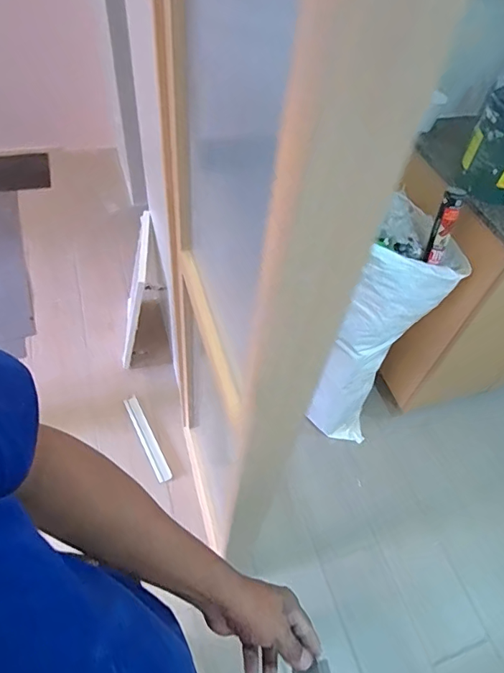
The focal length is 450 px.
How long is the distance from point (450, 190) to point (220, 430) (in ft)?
3.250

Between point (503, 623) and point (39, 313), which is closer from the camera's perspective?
point (503, 623)

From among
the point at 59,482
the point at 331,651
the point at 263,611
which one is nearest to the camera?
the point at 59,482

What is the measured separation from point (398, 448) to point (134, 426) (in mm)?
940

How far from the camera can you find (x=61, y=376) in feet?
5.373

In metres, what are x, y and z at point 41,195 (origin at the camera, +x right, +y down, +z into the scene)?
(-1.074, -0.716, 2.290)

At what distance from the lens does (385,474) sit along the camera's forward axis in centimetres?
156.2

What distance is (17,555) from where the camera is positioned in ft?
0.726

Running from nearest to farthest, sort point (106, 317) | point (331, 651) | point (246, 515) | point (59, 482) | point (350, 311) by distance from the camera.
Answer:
1. point (59, 482)
2. point (350, 311)
3. point (331, 651)
4. point (246, 515)
5. point (106, 317)

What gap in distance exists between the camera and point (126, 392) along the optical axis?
1.657m

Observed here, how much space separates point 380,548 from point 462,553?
250 millimetres

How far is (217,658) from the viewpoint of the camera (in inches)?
49.43

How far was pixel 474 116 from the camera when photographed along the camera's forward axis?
1.345 meters

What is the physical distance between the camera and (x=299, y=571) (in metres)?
1.426

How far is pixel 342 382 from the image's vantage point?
1.385 meters

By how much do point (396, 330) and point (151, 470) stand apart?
912 millimetres

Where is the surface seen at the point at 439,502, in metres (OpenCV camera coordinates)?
(0.621, 0.552, 1.486)

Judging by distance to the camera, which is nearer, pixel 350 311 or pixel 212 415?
pixel 350 311

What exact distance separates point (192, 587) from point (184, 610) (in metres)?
0.997

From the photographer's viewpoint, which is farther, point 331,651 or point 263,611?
point 331,651

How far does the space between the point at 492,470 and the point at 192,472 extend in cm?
99.8

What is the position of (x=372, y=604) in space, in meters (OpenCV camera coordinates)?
(0.370, 0.821, 1.386)

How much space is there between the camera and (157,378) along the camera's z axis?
171.1 centimetres
